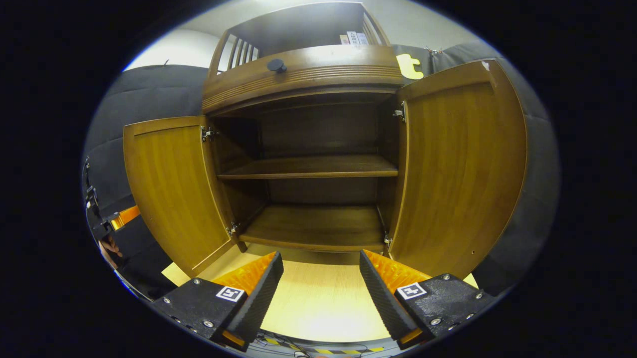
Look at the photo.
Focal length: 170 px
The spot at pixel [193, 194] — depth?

0.341 m

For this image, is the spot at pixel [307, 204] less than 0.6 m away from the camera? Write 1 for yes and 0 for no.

0

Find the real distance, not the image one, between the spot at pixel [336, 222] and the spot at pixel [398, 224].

0.275 m

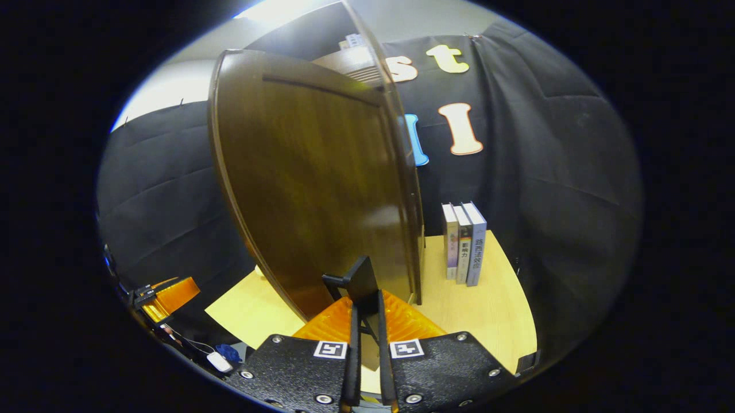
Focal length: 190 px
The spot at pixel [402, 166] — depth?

0.321 m

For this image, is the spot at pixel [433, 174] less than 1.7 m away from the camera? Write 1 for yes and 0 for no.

1

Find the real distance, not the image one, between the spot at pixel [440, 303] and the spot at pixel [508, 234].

0.626 m

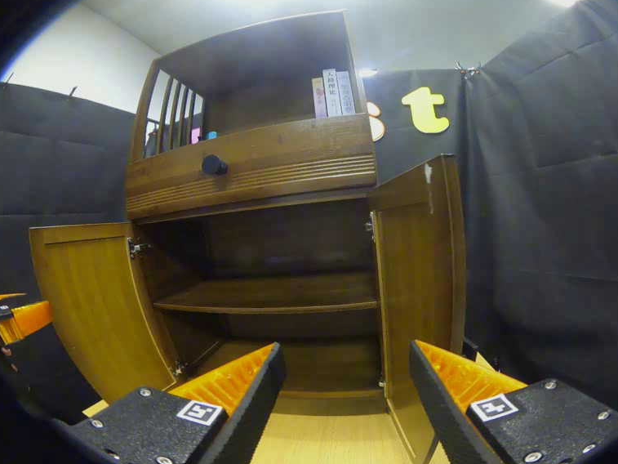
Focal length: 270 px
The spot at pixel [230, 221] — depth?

0.762 m

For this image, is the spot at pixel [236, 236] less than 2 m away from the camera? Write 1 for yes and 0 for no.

1

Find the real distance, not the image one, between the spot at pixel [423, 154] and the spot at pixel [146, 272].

1.100 m

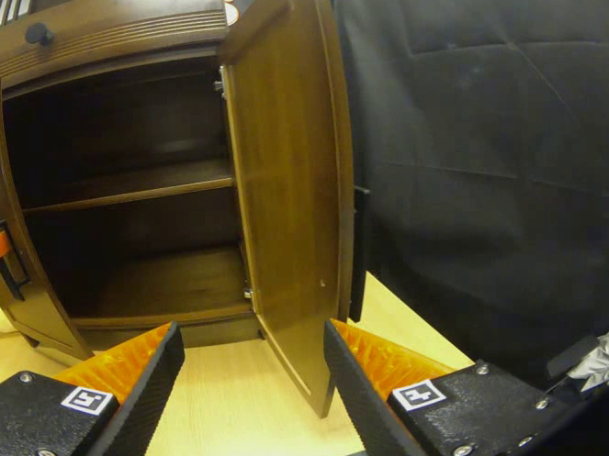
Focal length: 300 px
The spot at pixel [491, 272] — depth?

0.634 m

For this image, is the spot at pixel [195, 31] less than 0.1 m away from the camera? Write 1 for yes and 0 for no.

0

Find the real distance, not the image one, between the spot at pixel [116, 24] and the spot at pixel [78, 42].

0.063 m

